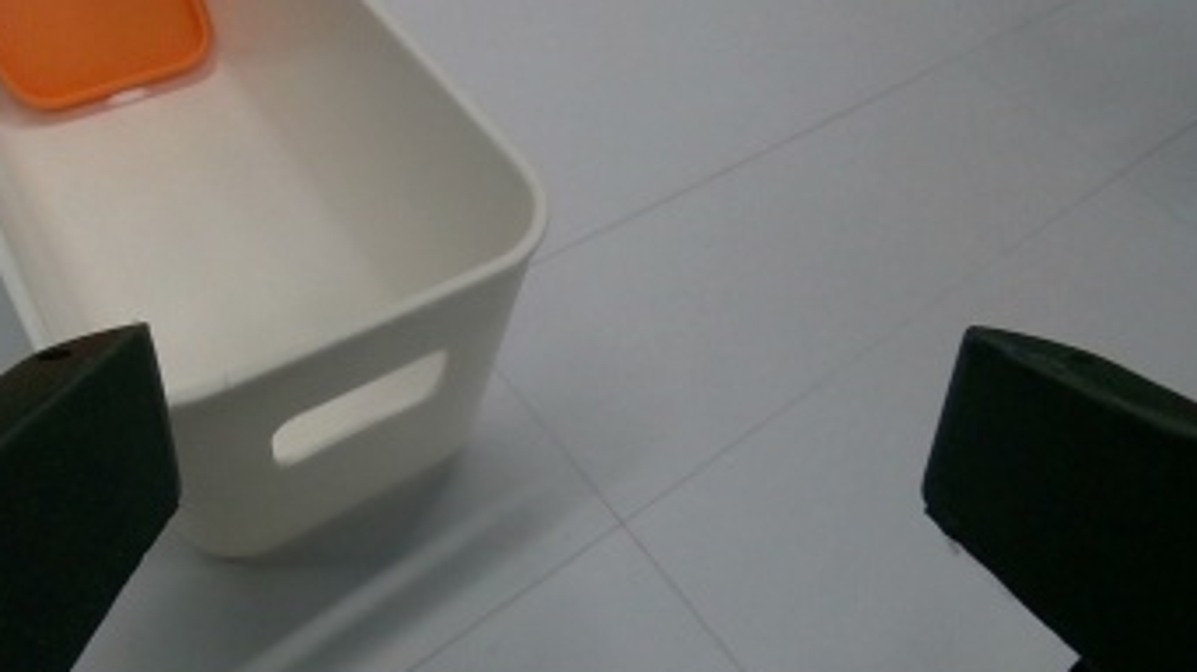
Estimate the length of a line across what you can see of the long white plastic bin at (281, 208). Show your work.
Actual size ~ 9.8 cm
Opposite edges: (18, 303), (450, 87)
Apparent size = sqrt((450 - 18)**2 + (303 - 87)**2) = 483 px
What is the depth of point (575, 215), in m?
0.285
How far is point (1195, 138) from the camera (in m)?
0.364
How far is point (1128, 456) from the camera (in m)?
0.067
